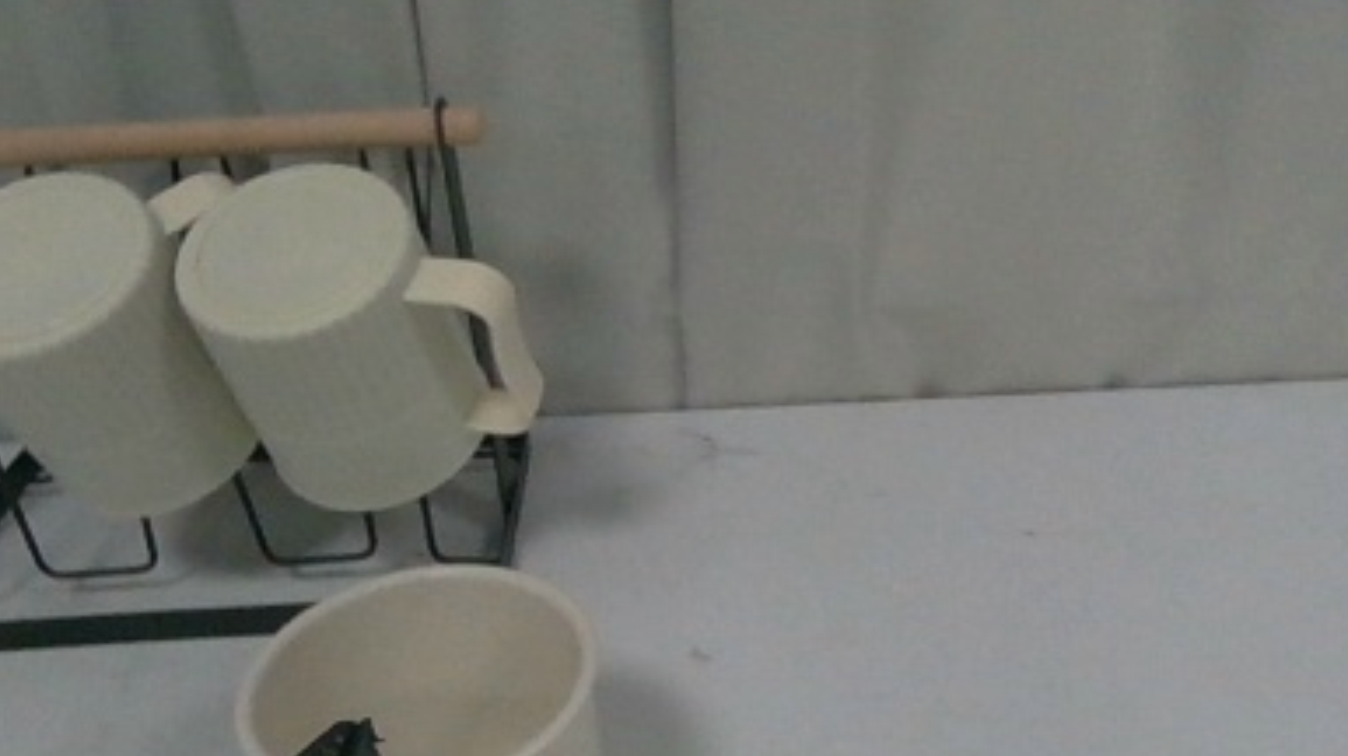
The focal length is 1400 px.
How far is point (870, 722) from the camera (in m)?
0.477
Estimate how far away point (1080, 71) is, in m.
0.557
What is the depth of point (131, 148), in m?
0.488
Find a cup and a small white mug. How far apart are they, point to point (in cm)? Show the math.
Cup: pixel (467, 663), depth: about 43.2 cm
Small white mug: pixel (327, 313), depth: about 42.0 cm
Gap across the image: about 11.5 cm
Depth gap = 43.2 - 42.0 = 1.2 cm
Total distance = sqrt(gap across the image^2 + depth gap^2) = sqrt(11.5^2 + 1.2^2) = 11.6 cm
